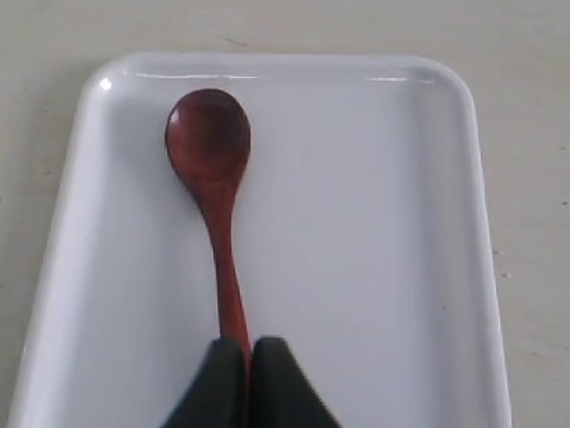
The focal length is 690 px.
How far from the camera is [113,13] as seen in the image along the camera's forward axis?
388 millimetres

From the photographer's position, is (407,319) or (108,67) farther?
(108,67)

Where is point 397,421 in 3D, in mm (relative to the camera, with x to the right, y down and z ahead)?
(46, 85, 284)

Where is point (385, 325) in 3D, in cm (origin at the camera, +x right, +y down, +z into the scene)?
(4.4, 4.9, 30.3)

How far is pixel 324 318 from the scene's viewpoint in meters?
0.304

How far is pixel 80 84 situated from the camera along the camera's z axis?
1.196 ft

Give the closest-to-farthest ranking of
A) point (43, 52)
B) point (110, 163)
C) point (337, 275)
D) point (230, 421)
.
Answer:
point (230, 421) < point (337, 275) < point (110, 163) < point (43, 52)

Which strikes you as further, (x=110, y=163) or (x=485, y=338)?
(x=110, y=163)

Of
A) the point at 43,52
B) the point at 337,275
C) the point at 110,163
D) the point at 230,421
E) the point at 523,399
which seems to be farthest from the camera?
the point at 43,52

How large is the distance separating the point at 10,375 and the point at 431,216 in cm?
20.2

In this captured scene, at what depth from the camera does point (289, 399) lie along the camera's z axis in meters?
0.094

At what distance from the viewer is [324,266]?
1.034 ft

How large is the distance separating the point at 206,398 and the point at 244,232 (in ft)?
0.757

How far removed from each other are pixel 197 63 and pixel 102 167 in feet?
0.252

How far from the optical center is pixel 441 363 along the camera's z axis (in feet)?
0.968

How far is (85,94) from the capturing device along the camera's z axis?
35.2cm

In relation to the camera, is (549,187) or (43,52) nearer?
(549,187)

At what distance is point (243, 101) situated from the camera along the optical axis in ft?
1.169

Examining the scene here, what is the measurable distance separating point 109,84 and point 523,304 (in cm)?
23.0

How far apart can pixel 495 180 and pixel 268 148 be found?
111 millimetres

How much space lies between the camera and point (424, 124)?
0.349 metres

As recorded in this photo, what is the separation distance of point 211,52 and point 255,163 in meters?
0.077

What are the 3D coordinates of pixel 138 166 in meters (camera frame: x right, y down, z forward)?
(-0.073, -0.024, 0.339)
